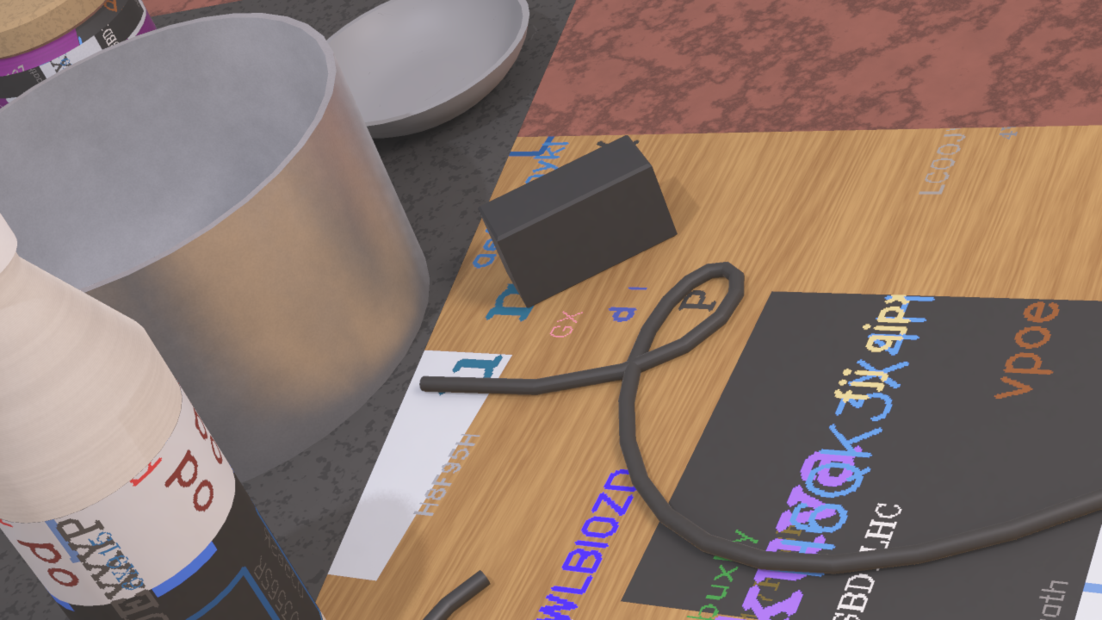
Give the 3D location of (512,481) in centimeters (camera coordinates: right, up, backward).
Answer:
(-1.2, -5.5, -58.1)

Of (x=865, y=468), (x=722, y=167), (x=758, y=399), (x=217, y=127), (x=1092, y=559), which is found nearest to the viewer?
(x=1092, y=559)

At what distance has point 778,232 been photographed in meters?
0.63

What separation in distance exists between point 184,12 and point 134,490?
52.8cm

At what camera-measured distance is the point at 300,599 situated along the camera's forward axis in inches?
20.62

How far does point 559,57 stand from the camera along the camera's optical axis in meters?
2.35

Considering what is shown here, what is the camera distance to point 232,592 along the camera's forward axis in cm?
49.4

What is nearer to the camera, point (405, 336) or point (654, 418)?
point (654, 418)

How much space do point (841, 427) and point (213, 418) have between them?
21.0 cm

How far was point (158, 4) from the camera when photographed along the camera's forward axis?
2910 mm

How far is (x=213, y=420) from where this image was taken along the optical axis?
0.61m

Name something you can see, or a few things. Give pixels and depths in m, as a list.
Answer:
- bowl [427,58]: 0.808 m

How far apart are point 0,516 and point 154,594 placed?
0.148 ft

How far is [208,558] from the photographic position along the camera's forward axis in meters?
0.49

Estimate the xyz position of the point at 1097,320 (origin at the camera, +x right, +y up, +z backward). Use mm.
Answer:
(165, -3, -547)

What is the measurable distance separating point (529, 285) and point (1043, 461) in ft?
0.67

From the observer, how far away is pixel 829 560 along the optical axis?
504 millimetres

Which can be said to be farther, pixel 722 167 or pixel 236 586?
pixel 722 167
